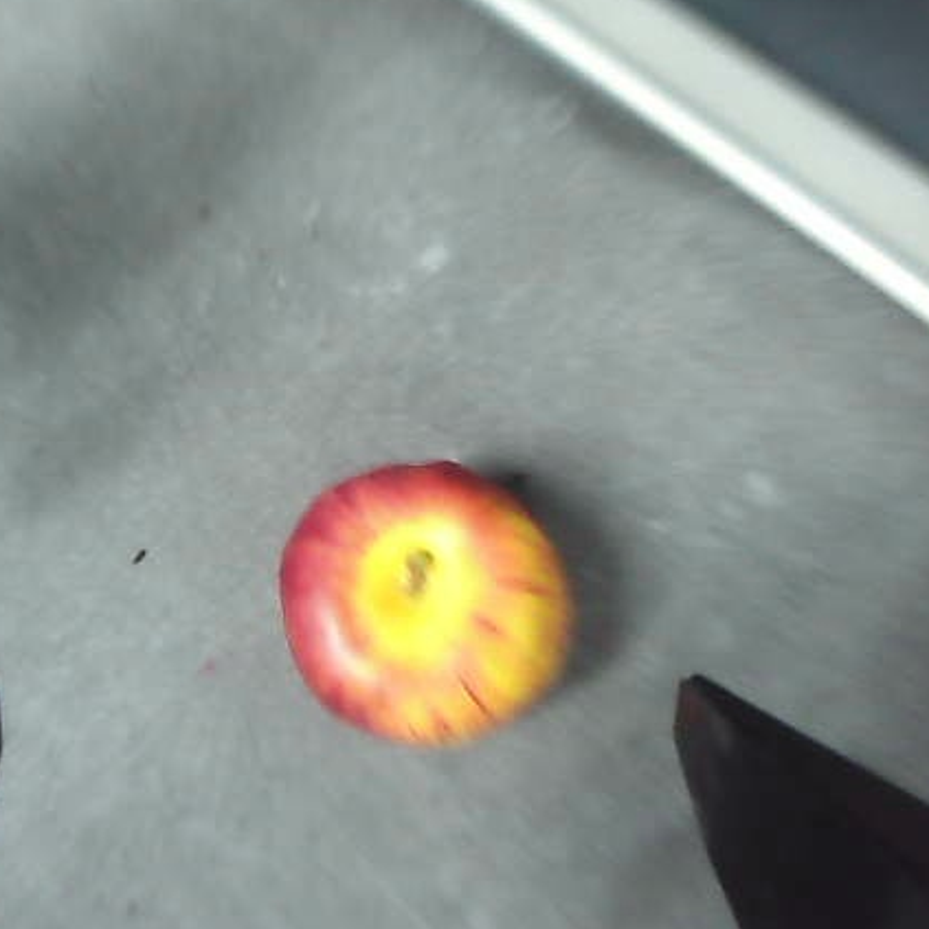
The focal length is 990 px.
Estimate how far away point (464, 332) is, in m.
0.318
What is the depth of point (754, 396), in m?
0.293
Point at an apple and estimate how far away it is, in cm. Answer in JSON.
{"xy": [424, 600], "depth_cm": 23.5}
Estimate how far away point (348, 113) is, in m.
0.351
